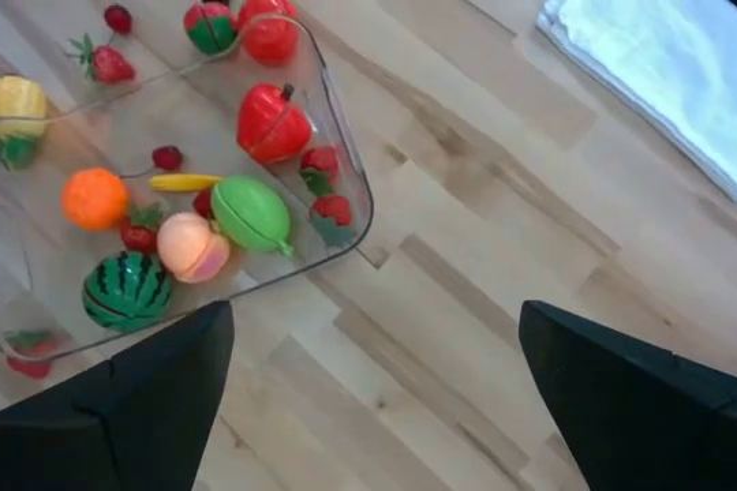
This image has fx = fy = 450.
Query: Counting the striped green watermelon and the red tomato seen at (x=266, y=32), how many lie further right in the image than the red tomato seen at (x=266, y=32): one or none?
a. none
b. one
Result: a
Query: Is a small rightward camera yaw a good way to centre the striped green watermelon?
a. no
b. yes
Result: a
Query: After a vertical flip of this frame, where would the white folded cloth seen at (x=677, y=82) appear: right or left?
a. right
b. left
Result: a
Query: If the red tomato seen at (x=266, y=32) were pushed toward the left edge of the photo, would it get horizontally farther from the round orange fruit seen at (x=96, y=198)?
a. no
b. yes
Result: a
